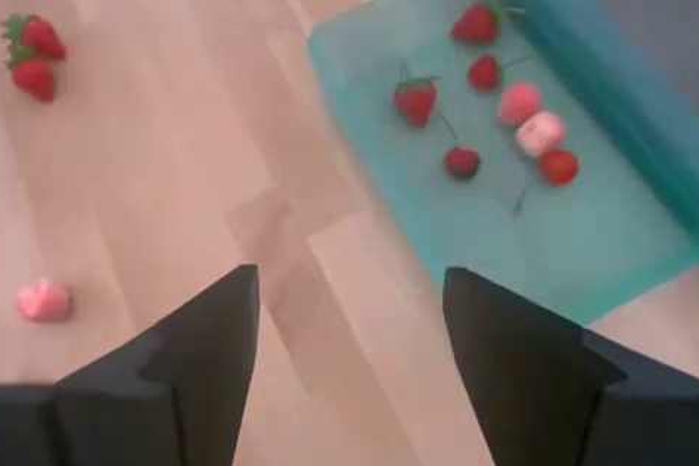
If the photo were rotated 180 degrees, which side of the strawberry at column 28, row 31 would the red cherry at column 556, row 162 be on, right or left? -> Left.
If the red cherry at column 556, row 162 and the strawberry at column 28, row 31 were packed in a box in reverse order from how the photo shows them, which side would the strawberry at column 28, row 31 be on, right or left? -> Right.
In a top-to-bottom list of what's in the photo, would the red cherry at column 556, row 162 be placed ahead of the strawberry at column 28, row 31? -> No.
